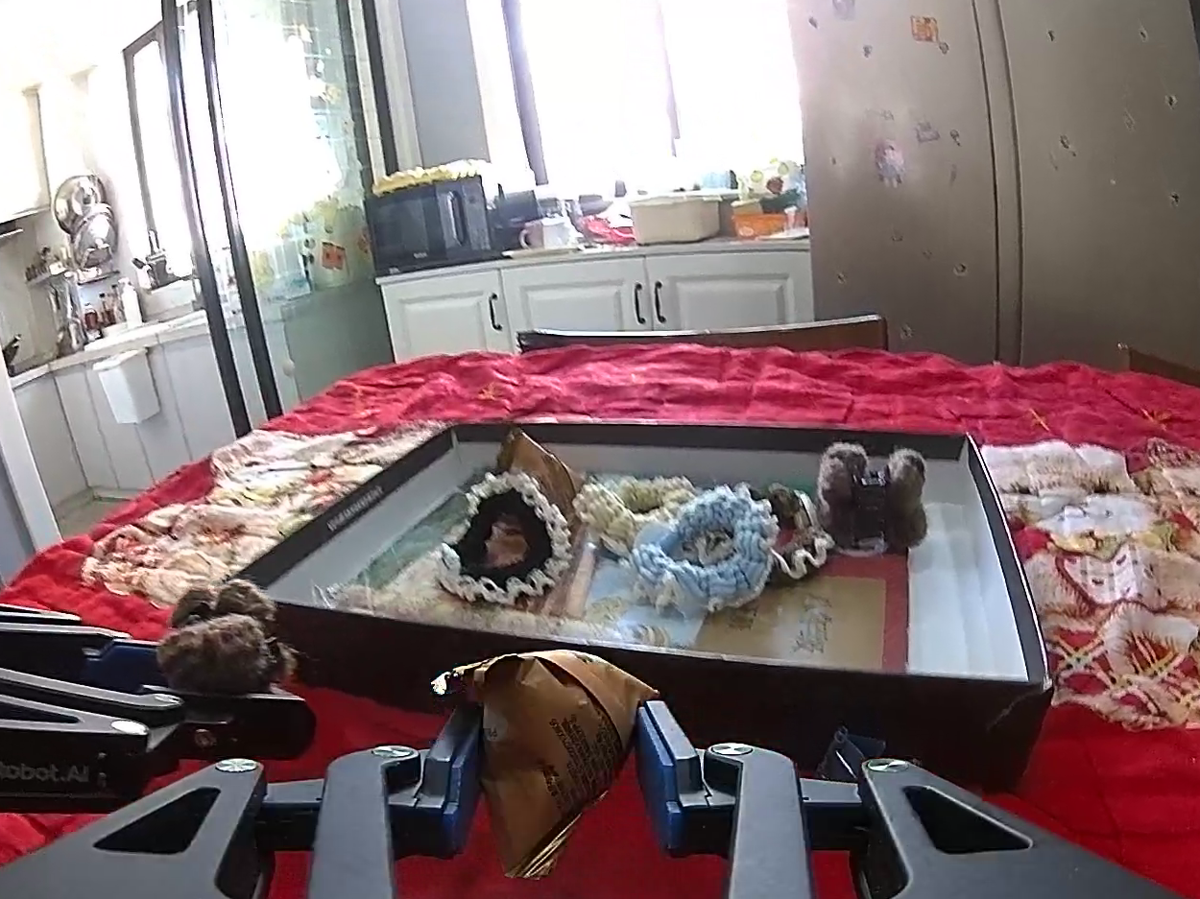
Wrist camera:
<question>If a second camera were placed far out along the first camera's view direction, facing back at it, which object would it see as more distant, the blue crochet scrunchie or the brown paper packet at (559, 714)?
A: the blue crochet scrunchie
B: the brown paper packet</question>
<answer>B</answer>
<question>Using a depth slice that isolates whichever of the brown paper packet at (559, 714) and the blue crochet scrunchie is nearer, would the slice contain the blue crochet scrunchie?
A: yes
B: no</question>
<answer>B</answer>
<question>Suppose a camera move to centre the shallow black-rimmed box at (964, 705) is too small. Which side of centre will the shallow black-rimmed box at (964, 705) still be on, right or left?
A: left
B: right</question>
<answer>B</answer>
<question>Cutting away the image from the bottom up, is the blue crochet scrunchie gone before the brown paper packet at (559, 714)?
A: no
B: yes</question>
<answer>A</answer>
